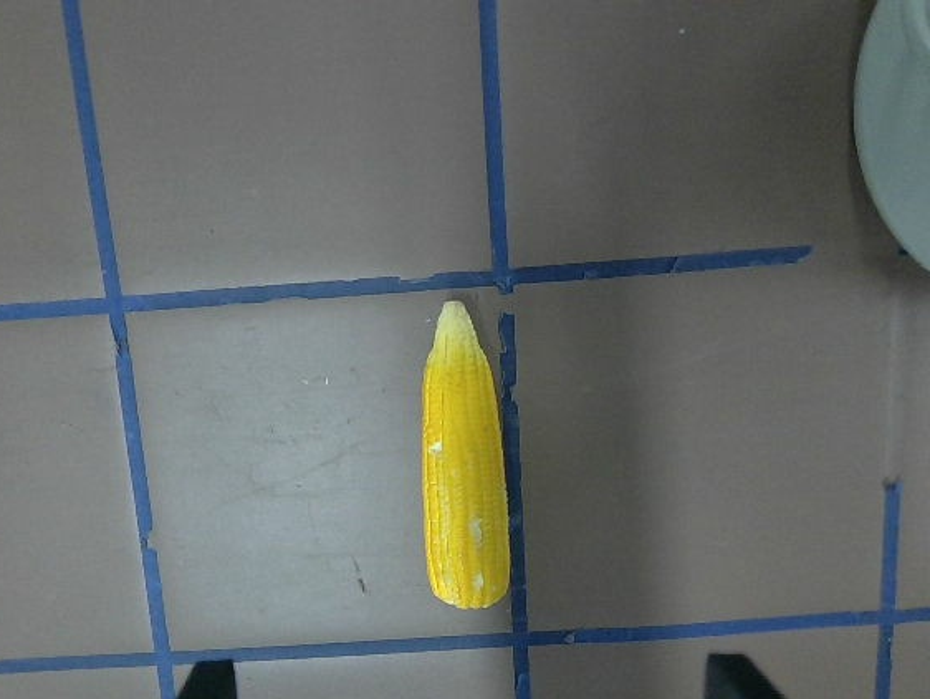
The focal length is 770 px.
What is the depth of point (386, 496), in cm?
49.3
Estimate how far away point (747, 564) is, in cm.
49.6
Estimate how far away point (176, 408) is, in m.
0.48
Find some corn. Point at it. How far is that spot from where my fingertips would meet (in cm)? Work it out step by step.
Where the fingertips would meet: pixel (464, 676), depth ~ 16.0 cm
Corn: pixel (464, 492), depth ~ 44.0 cm
Forward = object depth - fingertip depth = 44.0 - 16.0 = 28.0 cm
Right of the fingertips ~ 2.2 cm
Down from the fingertips ~ -0.5 cm
Total distance = sqrt(forward**2 + right**2 + down**2) = sqrt(28.0**2 + 2.2**2 + (-0.5)**2) = 28.1 cm
